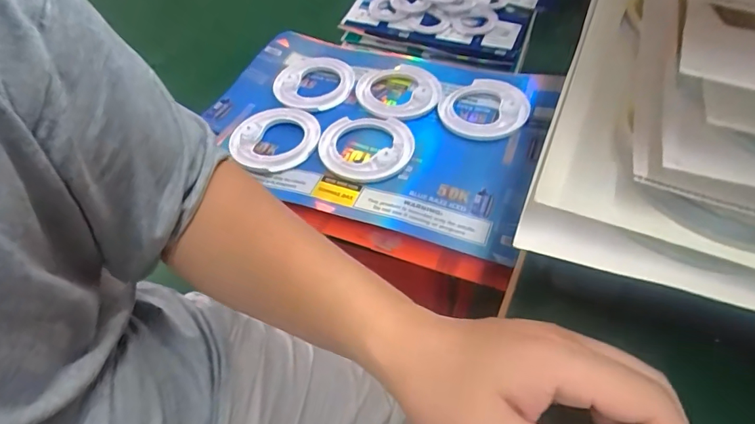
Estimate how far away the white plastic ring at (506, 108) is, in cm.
71.8
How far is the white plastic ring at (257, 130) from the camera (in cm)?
71.2
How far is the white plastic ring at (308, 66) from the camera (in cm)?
78.6
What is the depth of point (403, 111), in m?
0.742
